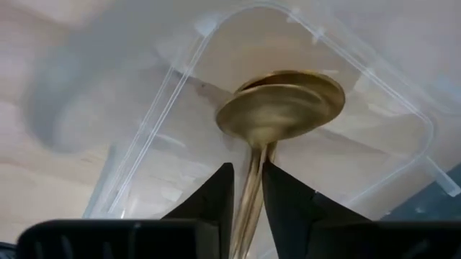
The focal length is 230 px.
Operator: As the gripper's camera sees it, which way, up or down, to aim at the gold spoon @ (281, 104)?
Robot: up
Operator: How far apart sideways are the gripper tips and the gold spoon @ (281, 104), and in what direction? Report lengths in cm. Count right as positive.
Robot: +1.0
